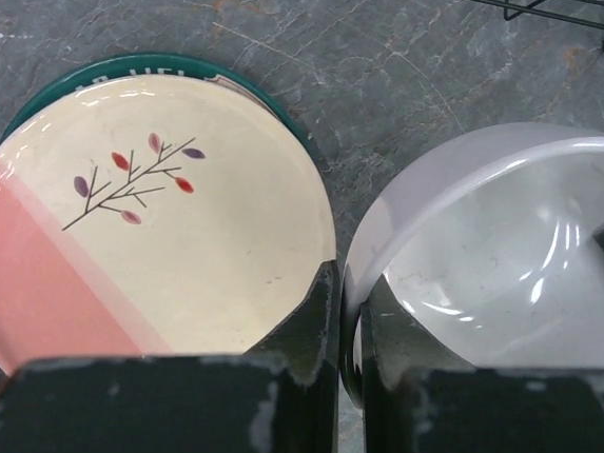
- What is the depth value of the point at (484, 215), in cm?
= 15.0
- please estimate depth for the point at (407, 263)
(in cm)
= 15.3
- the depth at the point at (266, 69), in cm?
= 31.2
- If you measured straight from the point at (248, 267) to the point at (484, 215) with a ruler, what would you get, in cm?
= 17.0
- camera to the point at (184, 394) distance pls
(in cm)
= 3.4
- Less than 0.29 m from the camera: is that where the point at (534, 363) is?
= yep
